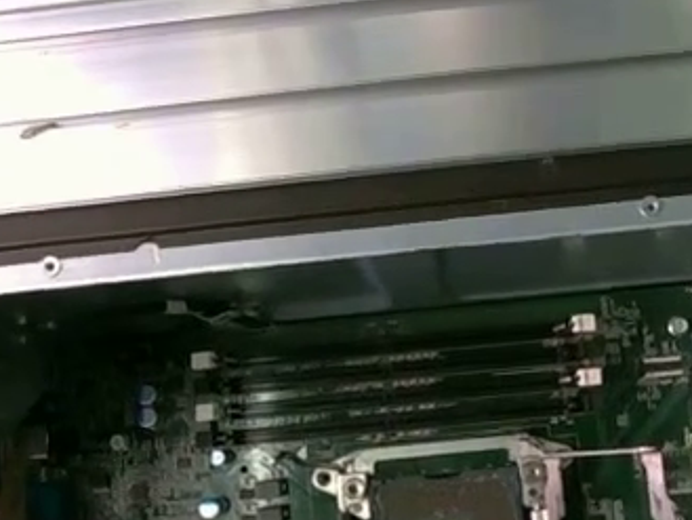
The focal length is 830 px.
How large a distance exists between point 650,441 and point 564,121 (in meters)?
0.145

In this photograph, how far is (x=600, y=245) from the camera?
244mm

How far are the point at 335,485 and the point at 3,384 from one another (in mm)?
125

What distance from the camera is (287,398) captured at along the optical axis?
33.5cm

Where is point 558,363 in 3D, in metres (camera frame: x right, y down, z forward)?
(0.083, 0.041, 0.319)

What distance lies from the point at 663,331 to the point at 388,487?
126 mm

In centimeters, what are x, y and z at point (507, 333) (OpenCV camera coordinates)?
(6.5, 2.9, 32.6)

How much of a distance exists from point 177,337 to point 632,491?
192 millimetres

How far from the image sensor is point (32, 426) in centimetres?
32.4

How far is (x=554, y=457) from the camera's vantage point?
30.6 centimetres

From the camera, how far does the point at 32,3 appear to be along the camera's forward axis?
416 millimetres

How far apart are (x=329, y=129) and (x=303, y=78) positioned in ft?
0.089

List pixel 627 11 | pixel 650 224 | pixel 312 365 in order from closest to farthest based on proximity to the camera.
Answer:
1. pixel 650 224
2. pixel 312 365
3. pixel 627 11

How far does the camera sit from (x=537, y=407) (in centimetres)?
31.9

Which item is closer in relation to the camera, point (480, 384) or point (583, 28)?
point (480, 384)

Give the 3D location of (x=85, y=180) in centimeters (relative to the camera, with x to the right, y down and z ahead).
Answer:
(-11.6, -3.5, 39.5)

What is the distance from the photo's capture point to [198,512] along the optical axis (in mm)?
332

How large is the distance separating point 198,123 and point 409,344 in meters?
0.145

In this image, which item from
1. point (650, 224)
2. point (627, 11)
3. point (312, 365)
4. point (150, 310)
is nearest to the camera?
point (650, 224)

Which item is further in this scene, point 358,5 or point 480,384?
point 358,5

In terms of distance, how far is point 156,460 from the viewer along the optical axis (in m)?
0.340

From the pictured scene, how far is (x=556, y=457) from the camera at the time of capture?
30.6 cm

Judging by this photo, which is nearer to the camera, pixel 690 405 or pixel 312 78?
pixel 690 405
